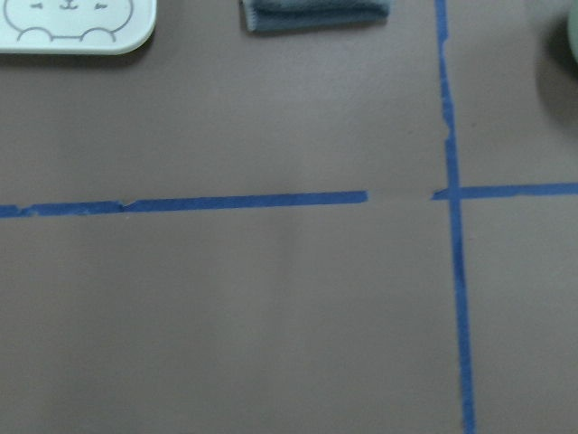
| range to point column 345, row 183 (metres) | 0.340 |
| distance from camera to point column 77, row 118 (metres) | 0.333 |
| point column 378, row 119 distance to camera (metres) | 0.347 |
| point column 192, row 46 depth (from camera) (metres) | 0.344 |
